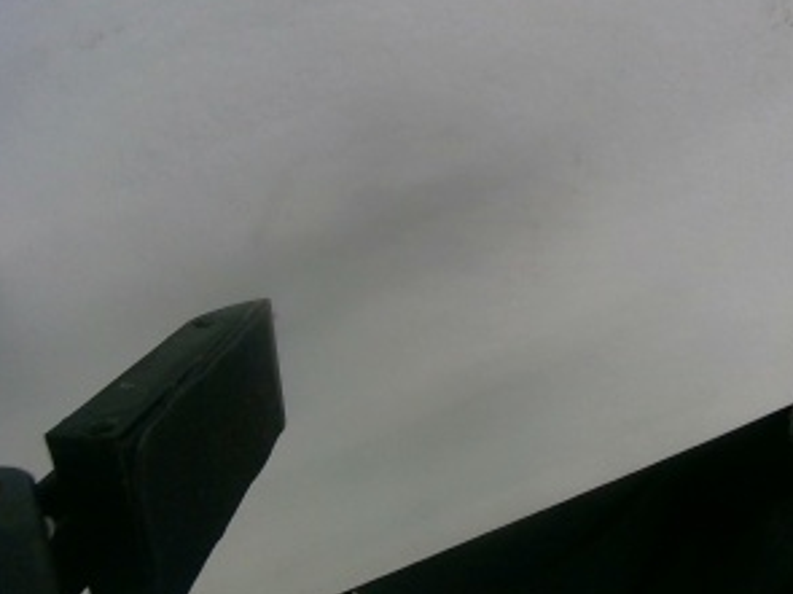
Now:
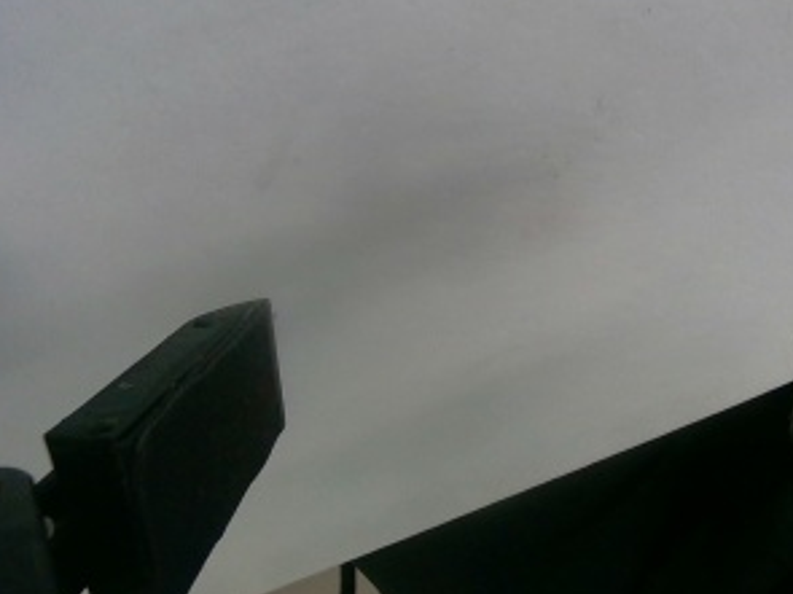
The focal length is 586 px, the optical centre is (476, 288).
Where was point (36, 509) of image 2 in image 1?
on the gripper
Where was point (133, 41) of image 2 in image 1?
[134, 108]
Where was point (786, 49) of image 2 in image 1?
[755, 102]
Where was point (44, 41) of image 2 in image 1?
[49, 110]
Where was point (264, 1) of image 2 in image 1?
[259, 68]
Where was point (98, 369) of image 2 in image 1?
hidden
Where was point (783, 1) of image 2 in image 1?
[751, 58]
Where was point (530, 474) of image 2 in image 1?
[521, 507]
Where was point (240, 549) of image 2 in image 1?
[238, 587]
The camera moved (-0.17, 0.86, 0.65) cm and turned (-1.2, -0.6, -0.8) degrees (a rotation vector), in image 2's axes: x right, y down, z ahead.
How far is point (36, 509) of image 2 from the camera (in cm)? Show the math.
Same point in image 1: it moves with the camera, so can't triangulate
Depth: about 5.7 cm
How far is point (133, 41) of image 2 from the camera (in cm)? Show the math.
Same point in image 1: (134, 108)
Lens distortion: small
Without the rotation = (134, 108) rotated by (1.2, 0.6, 0.8) degrees = (143, 91)
Shift in y = 91 - 41 = 50 px
Pixels from centre = 91 - 288 = -197 px
Depth = (focal length * move down - pixels from centre * move ahead) / shift = (586 * 0.86 - (-197) * 0.65) / 50 = (503.96 - (-128.05)) / 50 = 632.01 / 50 = 12.6 cm
